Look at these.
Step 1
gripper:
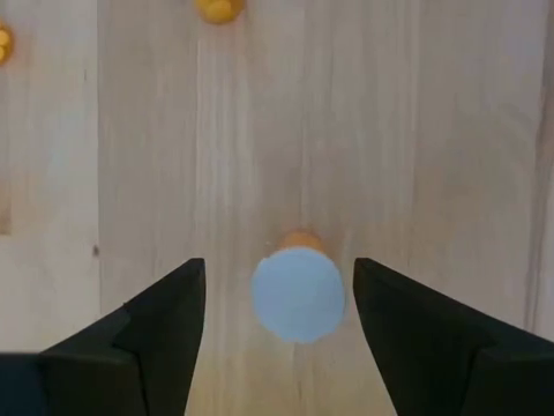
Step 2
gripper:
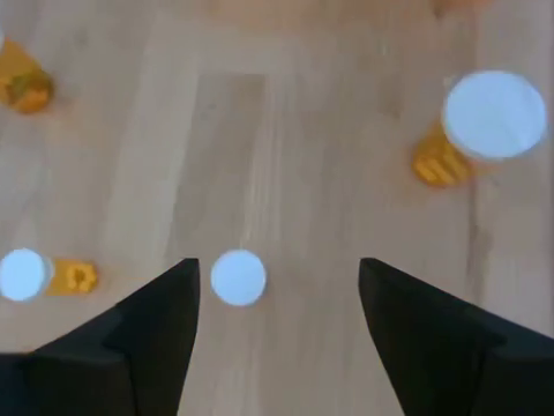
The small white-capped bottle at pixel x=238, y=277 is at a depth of 17.3cm.
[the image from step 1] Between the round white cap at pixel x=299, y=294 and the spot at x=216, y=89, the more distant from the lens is the spot at x=216, y=89.
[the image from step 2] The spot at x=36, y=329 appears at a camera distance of 22.9cm.
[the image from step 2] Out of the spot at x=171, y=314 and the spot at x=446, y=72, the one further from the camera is the spot at x=446, y=72.
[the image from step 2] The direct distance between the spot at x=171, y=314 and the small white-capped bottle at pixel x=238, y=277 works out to 9.5cm.
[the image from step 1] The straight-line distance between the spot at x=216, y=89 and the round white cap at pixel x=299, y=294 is 10.1cm.
